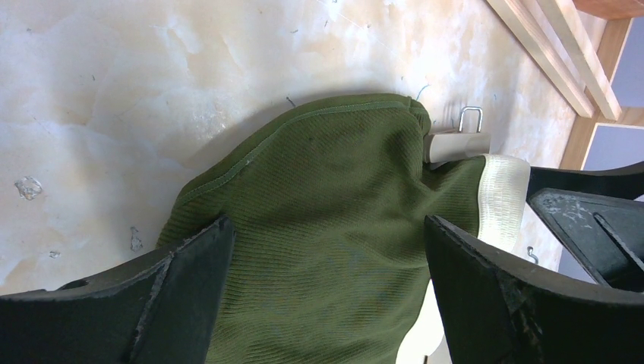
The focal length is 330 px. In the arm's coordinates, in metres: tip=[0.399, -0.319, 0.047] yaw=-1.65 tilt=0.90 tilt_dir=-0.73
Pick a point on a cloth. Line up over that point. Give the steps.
Cloth: pixel (325, 189)
Spot straight below the gripper: (296, 211)
Error right in the image ≈ 0.018 m
Error up in the image ≈ 0.008 m
Image right, in the arm's axes = (cos(yaw), sin(yaw)) = (cos(-1.65), sin(-1.65)) = (-0.079, -0.997)
Image up, in the arm's axes = (-sin(yaw), cos(yaw)) = (0.997, -0.079)
Move = error right × image right + error up × image up = 0.018 × (-0.079, -0.997) + 0.008 × (0.997, -0.079) = (0.007, -0.019) m
New position = tip + move = (0.399, -0.319) + (0.007, -0.019) = (0.406, -0.338) m
Distance to move = √(0.007² + (-0.019)²) = 0.02025 m
Lined up before moving (within 0.02 m)? 0.02025 ≥ 0.02, so no
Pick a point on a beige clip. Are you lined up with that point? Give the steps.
Beige clip: pixel (448, 147)
Spot straight below the gripper: (296, 211)
Error right in the image ≈ 0.119 m
Error up in the image ≈ 0.028 m
Image right, in the arm's axes = (cos(yaw), sin(yaw)) = (cos(-1.65), sin(-1.65)) = (-0.079, -0.997)
Image up, in the arm's axes = (-sin(yaw), cos(yaw)) = (0.997, -0.079)
Move = error right × image right + error up × image up = 0.119 × (-0.079, -0.997) + 0.028 × (0.997, -0.079) = (0.019, -0.121) m
New position = tip + move = (0.399, -0.319) + (0.019, -0.121) = (0.418, -0.440) m
Distance to move = √(0.019² + (-0.121)²) = 0.122 m
Lined up (within 0.02 m)? 0.122 ≥ 0.02, so no
